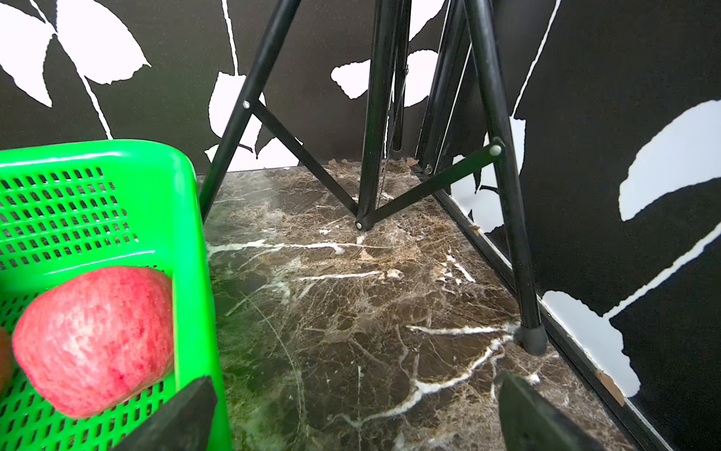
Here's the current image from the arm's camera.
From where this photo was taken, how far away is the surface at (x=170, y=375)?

Around 0.179 m.

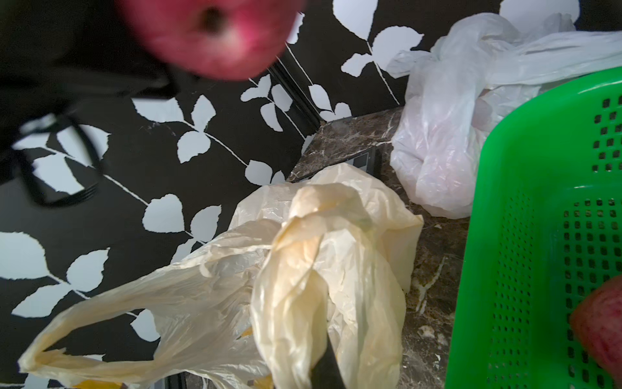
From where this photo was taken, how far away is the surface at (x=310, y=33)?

Around 0.515 m.

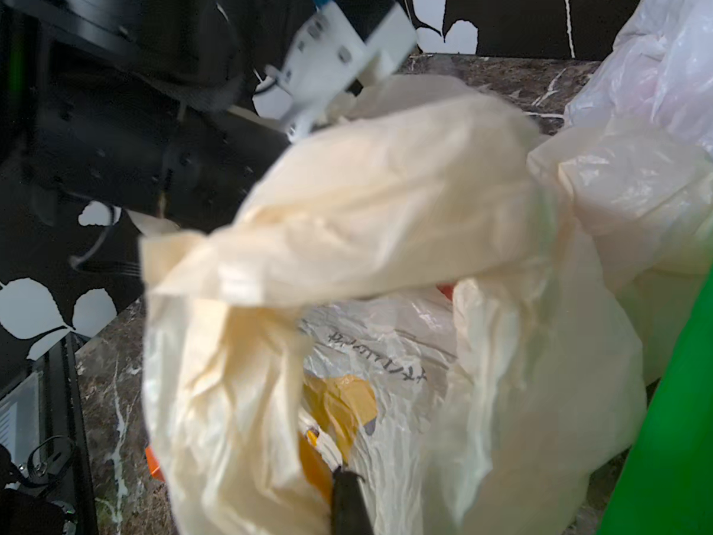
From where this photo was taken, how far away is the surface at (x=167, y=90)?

Around 0.163 m.

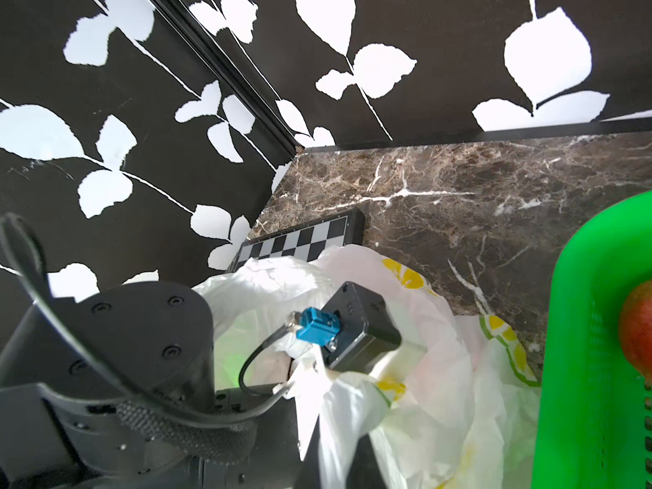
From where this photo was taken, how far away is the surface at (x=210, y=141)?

Around 0.611 m.

